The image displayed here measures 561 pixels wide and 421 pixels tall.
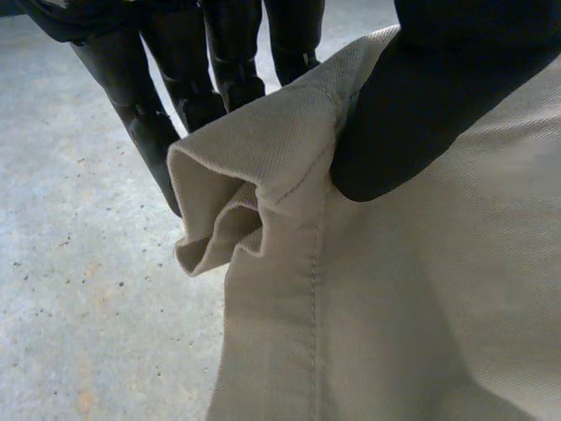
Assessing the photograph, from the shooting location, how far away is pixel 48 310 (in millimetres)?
524

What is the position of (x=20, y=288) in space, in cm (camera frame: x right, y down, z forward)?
(-41.5, 12.0, 54.2)

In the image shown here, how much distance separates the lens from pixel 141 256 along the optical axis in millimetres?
584

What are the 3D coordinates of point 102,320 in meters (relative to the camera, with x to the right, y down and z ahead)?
(-0.270, 0.162, 0.518)

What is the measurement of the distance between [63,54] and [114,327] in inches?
32.08

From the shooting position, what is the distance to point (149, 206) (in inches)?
25.35

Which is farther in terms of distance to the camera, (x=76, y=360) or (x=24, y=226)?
(x=24, y=226)

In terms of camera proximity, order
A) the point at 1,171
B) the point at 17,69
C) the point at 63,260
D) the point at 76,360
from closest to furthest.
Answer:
the point at 76,360 → the point at 63,260 → the point at 1,171 → the point at 17,69

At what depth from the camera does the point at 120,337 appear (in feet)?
1.657

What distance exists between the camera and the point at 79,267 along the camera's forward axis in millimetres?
566

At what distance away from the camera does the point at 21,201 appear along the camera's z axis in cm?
64.4

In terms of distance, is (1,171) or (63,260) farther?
(1,171)

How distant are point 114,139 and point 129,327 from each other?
0.430m

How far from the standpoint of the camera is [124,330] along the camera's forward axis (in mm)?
510

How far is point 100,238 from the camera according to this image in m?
0.600

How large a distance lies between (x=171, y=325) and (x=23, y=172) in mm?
463

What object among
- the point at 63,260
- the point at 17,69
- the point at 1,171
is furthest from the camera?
the point at 17,69

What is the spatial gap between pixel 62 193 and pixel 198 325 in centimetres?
38.7

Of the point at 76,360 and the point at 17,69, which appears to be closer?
the point at 76,360

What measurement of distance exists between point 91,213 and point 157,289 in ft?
0.693

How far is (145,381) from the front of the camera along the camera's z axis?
47.3 centimetres

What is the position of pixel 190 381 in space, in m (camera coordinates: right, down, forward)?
(-0.126, 0.235, 0.476)
